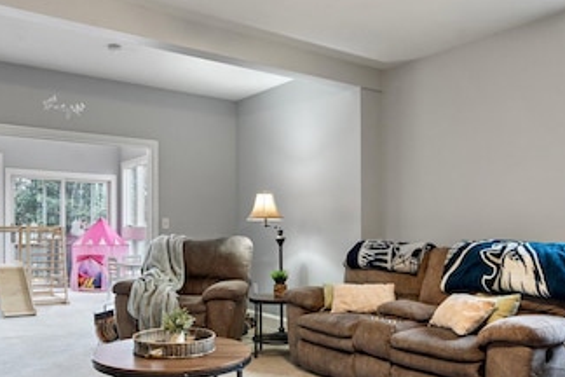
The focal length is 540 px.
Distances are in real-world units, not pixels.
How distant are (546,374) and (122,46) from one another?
13.2 ft

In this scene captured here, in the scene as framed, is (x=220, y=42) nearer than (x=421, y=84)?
Yes

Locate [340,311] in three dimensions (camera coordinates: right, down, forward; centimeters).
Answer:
(44, 94, 402)

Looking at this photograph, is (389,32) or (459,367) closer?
(459,367)

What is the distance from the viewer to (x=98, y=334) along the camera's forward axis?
4.77 meters

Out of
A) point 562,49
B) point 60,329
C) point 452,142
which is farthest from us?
point 60,329

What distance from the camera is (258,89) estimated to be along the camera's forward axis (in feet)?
20.5

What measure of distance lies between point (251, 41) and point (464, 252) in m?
2.26

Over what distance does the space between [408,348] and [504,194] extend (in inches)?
64.4

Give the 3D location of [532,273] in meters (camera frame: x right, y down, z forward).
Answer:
(1.55, 0.54, 3.38)

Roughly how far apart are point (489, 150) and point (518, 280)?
1.23m

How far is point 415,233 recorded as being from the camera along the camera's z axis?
485cm

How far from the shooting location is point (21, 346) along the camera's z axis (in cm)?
475

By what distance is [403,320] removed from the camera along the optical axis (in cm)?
362

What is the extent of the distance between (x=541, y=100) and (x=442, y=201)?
1.09 metres

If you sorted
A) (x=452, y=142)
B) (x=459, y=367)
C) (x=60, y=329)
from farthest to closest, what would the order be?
(x=60, y=329) → (x=452, y=142) → (x=459, y=367)

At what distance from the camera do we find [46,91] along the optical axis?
540cm

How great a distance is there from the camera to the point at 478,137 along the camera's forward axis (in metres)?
4.38

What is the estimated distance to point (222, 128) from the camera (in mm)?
6639

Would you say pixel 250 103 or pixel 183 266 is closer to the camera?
pixel 183 266

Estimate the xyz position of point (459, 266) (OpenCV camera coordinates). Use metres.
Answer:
(1.23, 0.55, 3.77)

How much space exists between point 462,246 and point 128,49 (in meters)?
3.24

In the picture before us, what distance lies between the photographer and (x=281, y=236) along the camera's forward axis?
18.2 feet
